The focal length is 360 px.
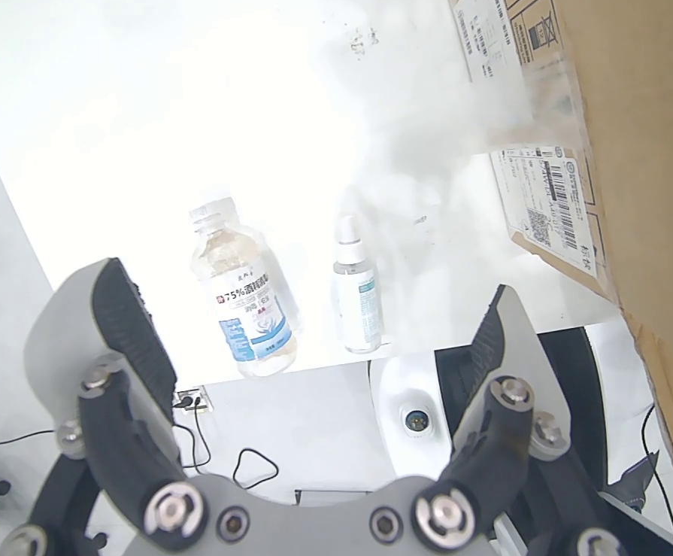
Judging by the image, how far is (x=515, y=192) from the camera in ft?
0.96

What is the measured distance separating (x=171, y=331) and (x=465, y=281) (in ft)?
1.10

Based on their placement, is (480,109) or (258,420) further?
(258,420)

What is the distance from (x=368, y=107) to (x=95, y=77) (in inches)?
10.38

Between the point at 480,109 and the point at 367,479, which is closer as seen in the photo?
the point at 480,109

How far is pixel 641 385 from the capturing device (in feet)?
2.39

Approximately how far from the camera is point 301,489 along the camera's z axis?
4.250ft

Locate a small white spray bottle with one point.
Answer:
(359,301)

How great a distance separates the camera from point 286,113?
326mm

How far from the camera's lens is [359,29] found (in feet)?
0.98

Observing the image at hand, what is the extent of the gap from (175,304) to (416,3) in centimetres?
37.9

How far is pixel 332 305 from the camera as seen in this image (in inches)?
15.54

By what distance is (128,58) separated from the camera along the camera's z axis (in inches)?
12.30

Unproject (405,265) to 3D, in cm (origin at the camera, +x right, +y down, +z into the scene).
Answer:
(7.1, -1.3, 37.5)

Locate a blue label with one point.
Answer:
(244, 301)

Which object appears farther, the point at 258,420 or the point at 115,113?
the point at 258,420

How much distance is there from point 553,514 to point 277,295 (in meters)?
0.34

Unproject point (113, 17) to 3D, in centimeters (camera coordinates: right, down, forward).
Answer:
(-20.5, -23.9, 30.0)

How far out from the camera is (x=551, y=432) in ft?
0.28
